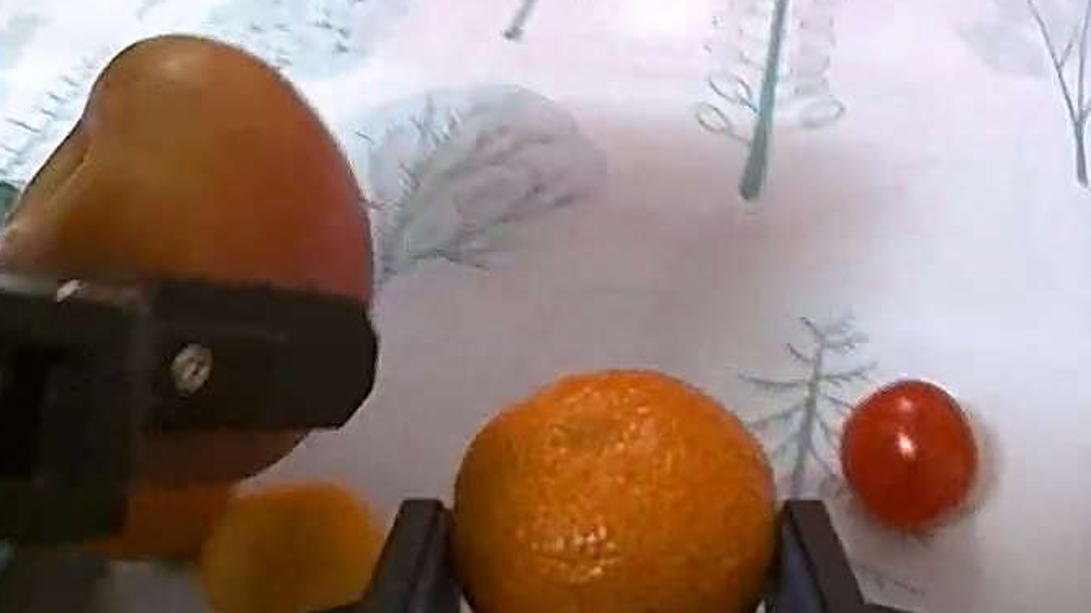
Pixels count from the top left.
<question>Which way does the cherry tomato seen at (911,450) need to move, left or right, to be horizontally centred in the photo?</question>
<answer>Left.</answer>
<question>Is the cherry tomato seen at (911,450) narrower than a width of 4.2 centimeters? Yes or no?</question>
<answer>Yes.</answer>
